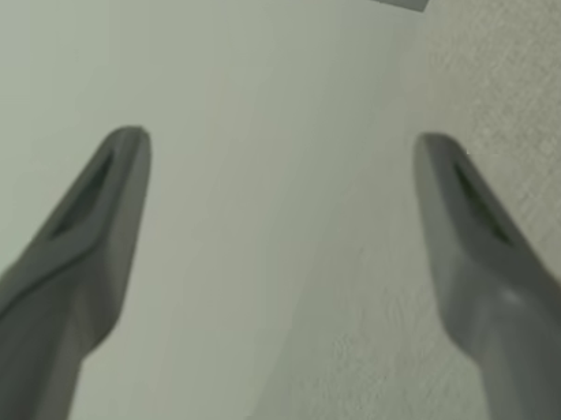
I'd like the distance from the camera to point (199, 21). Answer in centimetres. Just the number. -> 71
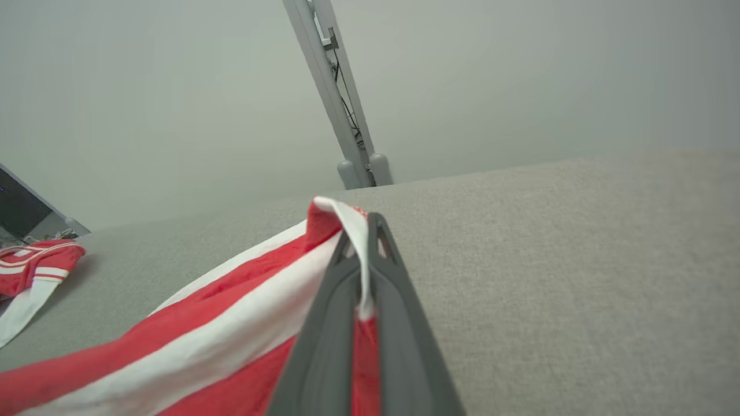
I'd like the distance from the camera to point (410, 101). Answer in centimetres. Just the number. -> 55
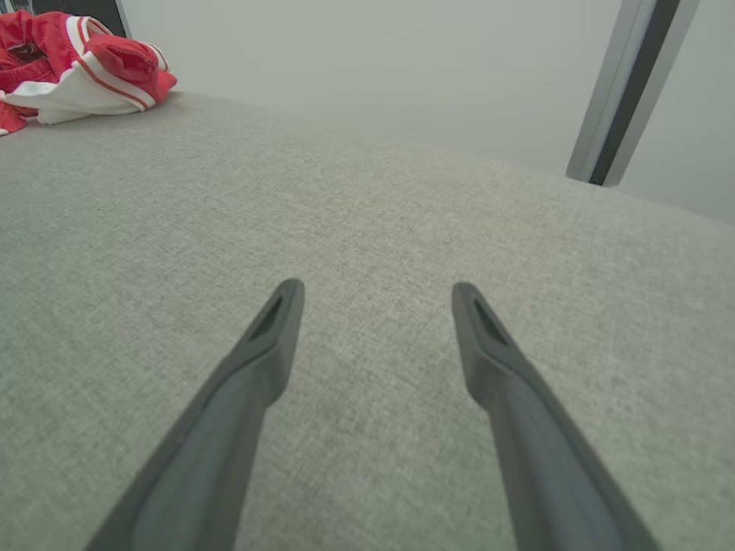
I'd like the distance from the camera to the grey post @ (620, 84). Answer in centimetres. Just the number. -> 44
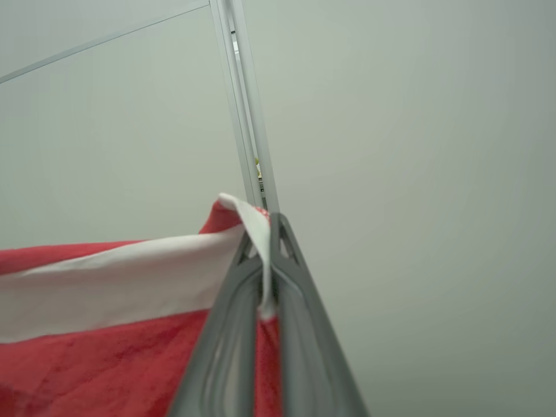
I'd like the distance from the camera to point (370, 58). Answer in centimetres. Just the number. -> 65
